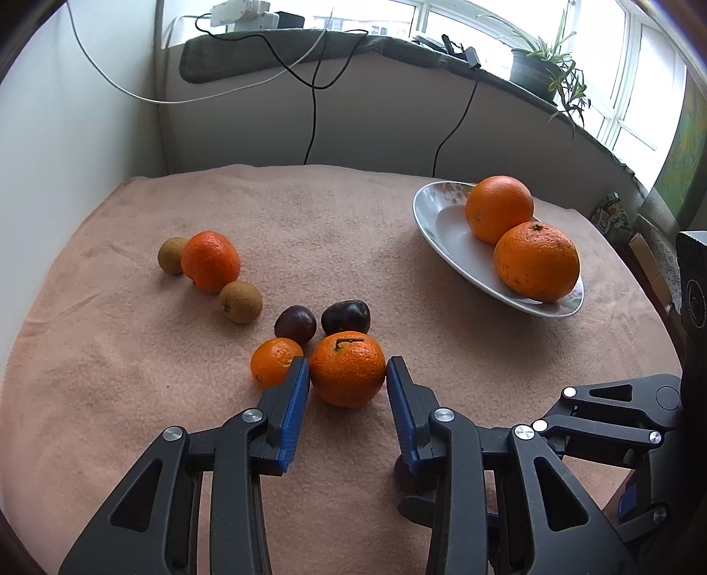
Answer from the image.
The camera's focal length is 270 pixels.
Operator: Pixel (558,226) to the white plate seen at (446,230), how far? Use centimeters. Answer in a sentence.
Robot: The direct distance between pixel (558,226) and the white plate seen at (446,230) works out to 26.7 centimetres.
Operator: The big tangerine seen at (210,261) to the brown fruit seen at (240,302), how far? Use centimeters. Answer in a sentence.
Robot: The direct distance between the big tangerine seen at (210,261) and the brown fruit seen at (240,302) works out to 3.2 centimetres.
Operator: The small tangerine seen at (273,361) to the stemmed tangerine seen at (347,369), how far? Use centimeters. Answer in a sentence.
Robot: The direct distance between the small tangerine seen at (273,361) and the stemmed tangerine seen at (347,369) works out to 3.6 centimetres.
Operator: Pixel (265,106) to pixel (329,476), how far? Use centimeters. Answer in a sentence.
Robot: The direct distance between pixel (265,106) and pixel (329,476) works out to 46.0 centimetres.
